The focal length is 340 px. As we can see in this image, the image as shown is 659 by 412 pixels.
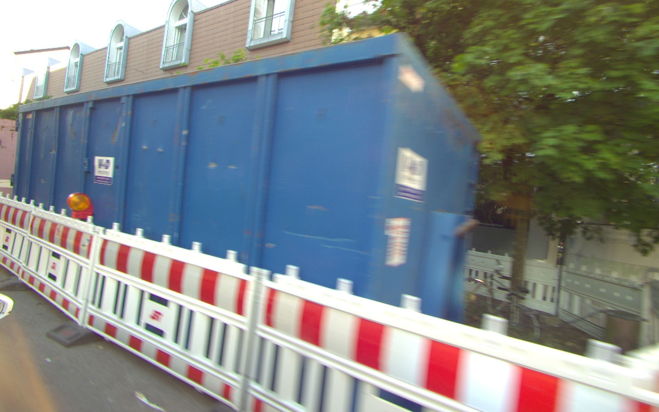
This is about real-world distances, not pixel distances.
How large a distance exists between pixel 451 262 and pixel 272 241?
1.38 meters

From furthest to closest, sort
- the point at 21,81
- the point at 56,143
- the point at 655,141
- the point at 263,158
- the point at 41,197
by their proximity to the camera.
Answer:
1. the point at 21,81
2. the point at 41,197
3. the point at 56,143
4. the point at 655,141
5. the point at 263,158

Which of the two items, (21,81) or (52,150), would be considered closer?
(52,150)

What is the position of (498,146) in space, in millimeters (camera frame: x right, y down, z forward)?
(1926, -759, 3894)

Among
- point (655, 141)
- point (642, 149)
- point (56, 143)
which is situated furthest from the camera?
point (56, 143)

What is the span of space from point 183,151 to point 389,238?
78.4 inches

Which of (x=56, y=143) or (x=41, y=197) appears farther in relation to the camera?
(x=41, y=197)

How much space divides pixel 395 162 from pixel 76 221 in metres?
3.82

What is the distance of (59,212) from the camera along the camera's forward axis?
162 inches

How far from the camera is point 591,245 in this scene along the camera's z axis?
242 inches

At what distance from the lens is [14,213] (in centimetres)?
522

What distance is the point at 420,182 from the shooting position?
2403mm

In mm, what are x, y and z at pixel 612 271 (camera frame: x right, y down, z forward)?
(4612, 886, 5547)

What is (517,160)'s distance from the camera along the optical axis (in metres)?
5.09

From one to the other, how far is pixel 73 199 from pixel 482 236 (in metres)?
10.2

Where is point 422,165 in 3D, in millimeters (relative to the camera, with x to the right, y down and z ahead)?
(640, -338, 2375)

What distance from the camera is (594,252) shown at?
6050 millimetres

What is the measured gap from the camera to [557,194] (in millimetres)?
4459

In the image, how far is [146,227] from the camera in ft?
10.8

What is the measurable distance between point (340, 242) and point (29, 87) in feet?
148

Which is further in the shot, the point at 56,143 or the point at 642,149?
the point at 56,143

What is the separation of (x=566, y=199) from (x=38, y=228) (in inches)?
272

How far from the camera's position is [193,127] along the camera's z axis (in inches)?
115
